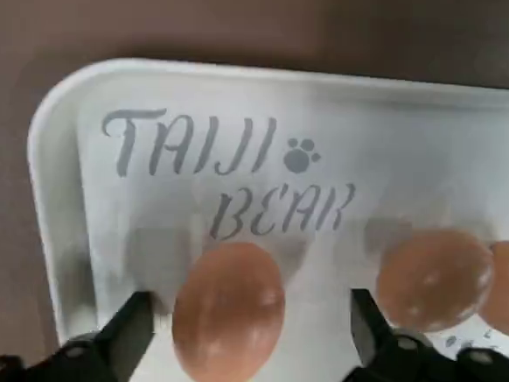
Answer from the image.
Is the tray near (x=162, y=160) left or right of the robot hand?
left

